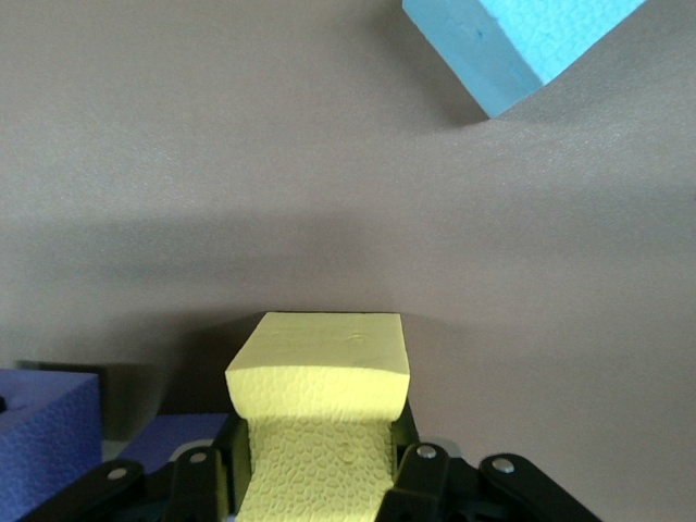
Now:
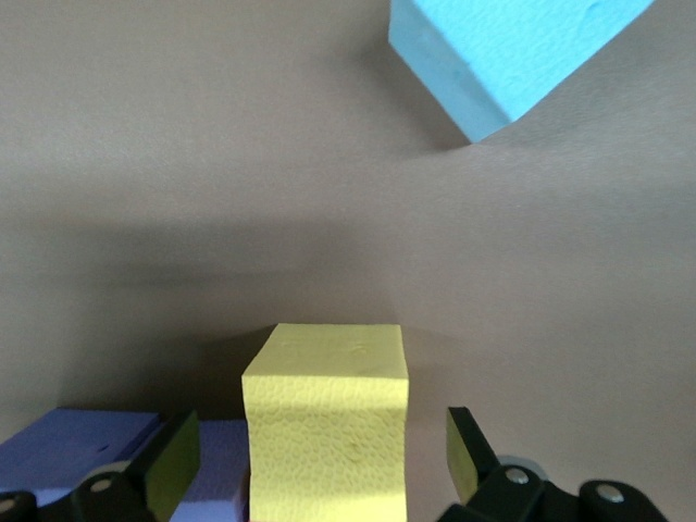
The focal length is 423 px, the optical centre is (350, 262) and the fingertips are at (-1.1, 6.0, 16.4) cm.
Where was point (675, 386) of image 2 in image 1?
out of view
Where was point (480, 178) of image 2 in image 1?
[497, 157]
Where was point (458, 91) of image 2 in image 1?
[480, 56]
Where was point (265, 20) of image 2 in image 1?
out of view
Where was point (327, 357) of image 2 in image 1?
[321, 346]
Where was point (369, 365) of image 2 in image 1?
[365, 356]
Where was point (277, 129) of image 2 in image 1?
[281, 103]
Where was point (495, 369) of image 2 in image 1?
[510, 360]
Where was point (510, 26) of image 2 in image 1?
out of view
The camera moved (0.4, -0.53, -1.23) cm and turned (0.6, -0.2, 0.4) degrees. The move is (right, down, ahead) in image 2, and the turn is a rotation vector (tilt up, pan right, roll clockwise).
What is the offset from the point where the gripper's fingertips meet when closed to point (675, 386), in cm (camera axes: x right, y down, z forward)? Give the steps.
Same point in image 1: out of view, so can't triangulate
Estimated depth ≈ 20.1 cm
Right of the camera ≈ 15.7 cm
Down from the camera ≈ 6.0 cm
Offset = (right, down, depth) - fingertips = (15.7, 6.0, 20.1) - (-1.1, 6.0, 16.4) = (16.8, 0.0, 3.7) cm
Would closing now pinch that exact spot? no
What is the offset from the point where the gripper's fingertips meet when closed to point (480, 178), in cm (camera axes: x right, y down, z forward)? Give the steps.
Same point in image 1: (497, 157)
Lens distortion: small
With the camera's turn undone = (497, 157) rotated by (-0.6, 0.2, -0.4) degrees = (498, 161)
Shift in x = 498 - 480 = 18 px
Pixels from centre = 498 - 350 = 148 px
Depth = (focal length × move right - pixels from centre × move ahead) / shift = (423 × 0.4 - 148 × (-1.23)) / 18 = (169.2 - (-182.04)) / 18 = 351.24 / 18 = 19.5 cm
Right of the camera = (x - centre x) × depth / focal length = (480 - 350) × 19.5 / 423 = 6.0 cm
Down from the camera = (y - centre y) × depth / focal length = (178 - 262) × 19.5 / 423 = -3.9 cm
Offset = (right, down, depth) - fingertips = (6.0, -3.9, 19.5) - (-1.1, 6.0, 16.4) = (7.1, -9.9, 3.1) cm
Would closing now pinch that exact spot? no
